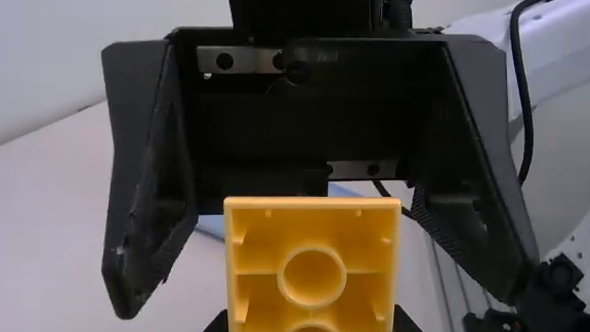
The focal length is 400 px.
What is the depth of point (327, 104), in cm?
14.4
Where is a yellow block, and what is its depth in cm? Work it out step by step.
Position in the image: (314, 307)
Edges: (228, 310), (393, 310)
Size in pixels = 393 - 228 = 165 px
Physical size ≈ 3.2 cm
Depth = focal length · physical size / size in pixels = 400 · 3.2 / 165 = 7.8 cm
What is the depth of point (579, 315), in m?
0.345
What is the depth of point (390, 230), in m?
0.076
